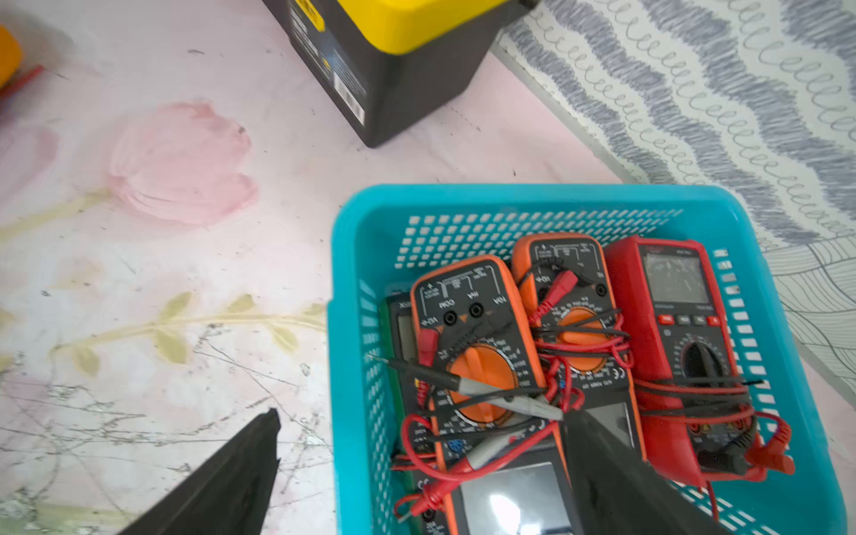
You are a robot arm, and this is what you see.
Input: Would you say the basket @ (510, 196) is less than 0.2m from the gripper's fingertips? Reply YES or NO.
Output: YES
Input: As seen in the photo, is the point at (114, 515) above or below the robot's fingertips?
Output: below
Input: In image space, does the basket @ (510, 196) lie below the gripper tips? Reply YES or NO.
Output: NO
